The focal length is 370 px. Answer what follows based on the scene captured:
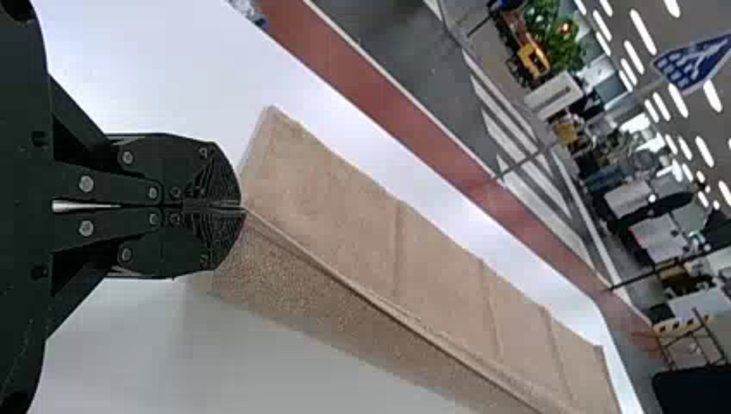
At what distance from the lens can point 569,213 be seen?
5.714 metres

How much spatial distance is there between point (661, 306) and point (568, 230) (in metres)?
2.759

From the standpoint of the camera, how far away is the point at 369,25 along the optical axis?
348.7cm

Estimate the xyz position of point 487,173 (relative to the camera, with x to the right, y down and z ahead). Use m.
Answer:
(1.209, -0.320, 3.720)

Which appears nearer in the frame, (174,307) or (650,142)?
(174,307)

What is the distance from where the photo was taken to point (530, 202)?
4362 mm

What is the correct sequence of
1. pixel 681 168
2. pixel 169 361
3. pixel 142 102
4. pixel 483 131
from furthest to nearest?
1. pixel 681 168
2. pixel 483 131
3. pixel 142 102
4. pixel 169 361

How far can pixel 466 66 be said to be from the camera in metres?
5.794

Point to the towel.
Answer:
(345, 207)

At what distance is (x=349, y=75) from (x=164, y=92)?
2.410 meters

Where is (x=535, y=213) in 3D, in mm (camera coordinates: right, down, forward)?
(1955, 87, 4291)

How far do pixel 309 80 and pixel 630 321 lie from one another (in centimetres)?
596.5

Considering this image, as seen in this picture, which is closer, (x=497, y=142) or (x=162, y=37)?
(x=162, y=37)

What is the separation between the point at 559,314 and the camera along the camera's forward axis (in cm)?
73.5

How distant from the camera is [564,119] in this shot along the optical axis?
765.1cm

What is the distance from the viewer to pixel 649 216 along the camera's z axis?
7.323m

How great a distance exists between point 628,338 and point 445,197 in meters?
5.090

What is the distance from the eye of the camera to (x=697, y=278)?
7.007m
